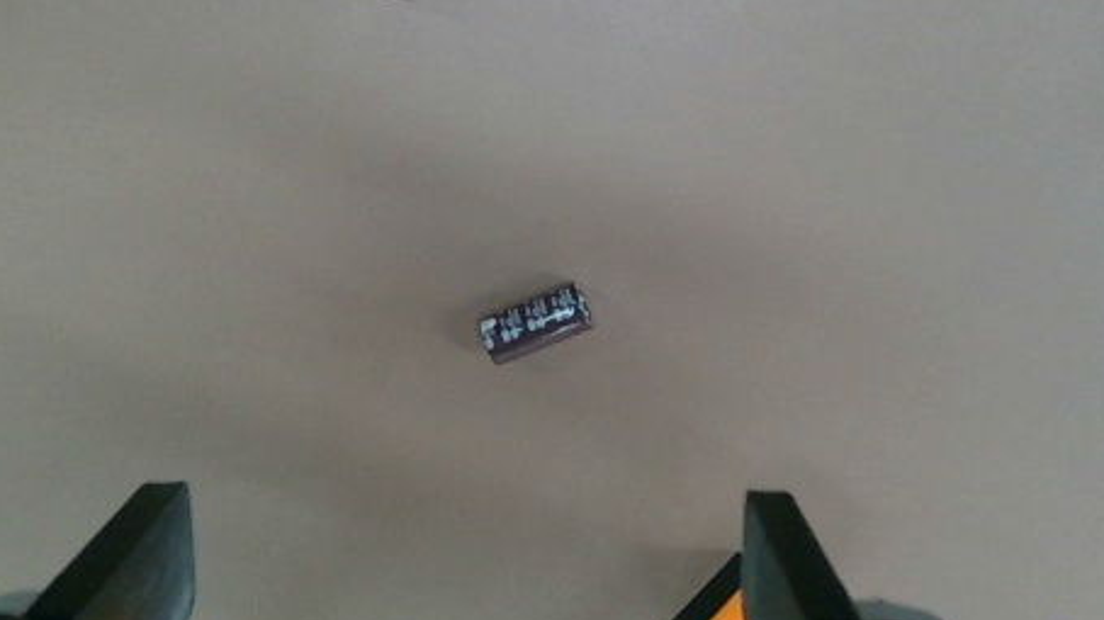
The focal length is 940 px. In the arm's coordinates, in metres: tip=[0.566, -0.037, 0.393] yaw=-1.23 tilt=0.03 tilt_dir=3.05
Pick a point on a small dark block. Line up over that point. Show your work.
Small dark block: pixel (558, 314)
Going straight down, the gripper lands at: (523, 173)
Gap right in the image ≈ 0.019 m
Gap up in the image ≈ -0.081 m
Image right, in the arm's axes = (cos(yaw), sin(yaw)) = (cos(-1.23), sin(-1.23)) = (0.334, -0.942)
Image up, in the arm's axes = (-sin(yaw), cos(yaw)) = (0.942, 0.334)
Move = gap right × image right + gap up × image up = 0.019 × (0.334, -0.942) + (-0.081) × (0.942, 0.334) = (-0.070, -0.045) m
Goal = tip + move = (0.566, -0.037) + (-0.070, -0.045) = (0.496, -0.082) m
Length of the move = √((-0.070)² + (-0.045)²) = 0.083 m
Lined up already (within 0.02 m)? 0.083 ≥ 0.02, so no
